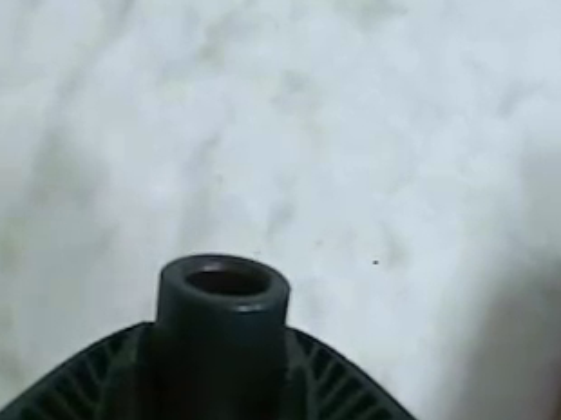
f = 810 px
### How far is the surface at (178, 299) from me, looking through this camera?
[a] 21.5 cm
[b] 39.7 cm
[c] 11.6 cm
c

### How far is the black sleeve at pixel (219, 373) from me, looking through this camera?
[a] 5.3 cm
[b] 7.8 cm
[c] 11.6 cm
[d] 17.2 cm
c

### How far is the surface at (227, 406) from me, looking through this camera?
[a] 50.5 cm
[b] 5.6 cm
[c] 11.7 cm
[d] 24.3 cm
c

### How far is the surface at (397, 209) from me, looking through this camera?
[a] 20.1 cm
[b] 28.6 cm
a

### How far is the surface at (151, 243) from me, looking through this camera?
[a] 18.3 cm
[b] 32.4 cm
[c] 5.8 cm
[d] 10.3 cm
a

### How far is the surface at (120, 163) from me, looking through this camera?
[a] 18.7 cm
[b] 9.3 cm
a

